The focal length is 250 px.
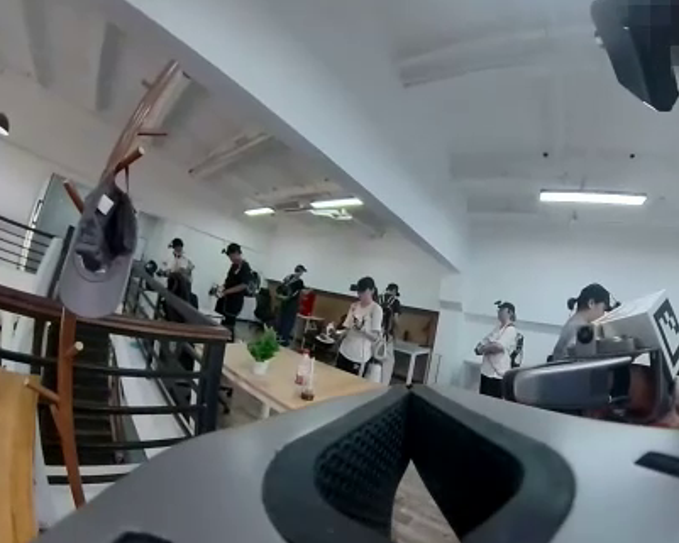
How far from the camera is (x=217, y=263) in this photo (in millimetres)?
6419

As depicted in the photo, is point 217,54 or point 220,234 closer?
point 217,54

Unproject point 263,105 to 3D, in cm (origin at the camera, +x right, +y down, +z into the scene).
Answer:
(-43.9, -85.2, 123.2)

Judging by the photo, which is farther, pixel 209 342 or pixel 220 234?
pixel 220 234

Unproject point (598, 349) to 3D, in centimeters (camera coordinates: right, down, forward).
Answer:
(23.0, 7.8, 15.2)

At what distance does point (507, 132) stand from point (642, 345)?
3106 millimetres

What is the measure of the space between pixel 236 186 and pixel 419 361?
556.8 centimetres

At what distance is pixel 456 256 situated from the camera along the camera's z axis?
3506mm

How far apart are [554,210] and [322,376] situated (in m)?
3.965

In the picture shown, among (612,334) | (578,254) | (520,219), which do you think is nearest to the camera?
(612,334)

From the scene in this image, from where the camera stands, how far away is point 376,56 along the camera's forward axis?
1799mm

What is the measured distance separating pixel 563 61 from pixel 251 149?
4541 mm

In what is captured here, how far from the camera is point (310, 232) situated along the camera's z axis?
21.064 feet

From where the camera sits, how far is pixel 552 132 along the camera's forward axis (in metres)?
1.900

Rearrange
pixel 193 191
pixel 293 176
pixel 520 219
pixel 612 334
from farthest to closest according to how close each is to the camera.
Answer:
pixel 193 191 > pixel 293 176 > pixel 520 219 > pixel 612 334

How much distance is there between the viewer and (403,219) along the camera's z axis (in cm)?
234.4

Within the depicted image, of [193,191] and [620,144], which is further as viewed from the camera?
[193,191]

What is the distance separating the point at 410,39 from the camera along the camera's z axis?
1.711 metres

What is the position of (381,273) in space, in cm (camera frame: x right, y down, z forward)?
(82.8, 3.7, 505.9)

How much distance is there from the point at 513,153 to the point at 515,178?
1.569ft

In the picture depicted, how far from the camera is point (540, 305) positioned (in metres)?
3.036

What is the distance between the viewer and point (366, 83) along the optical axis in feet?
5.884

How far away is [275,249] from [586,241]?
6.958 metres
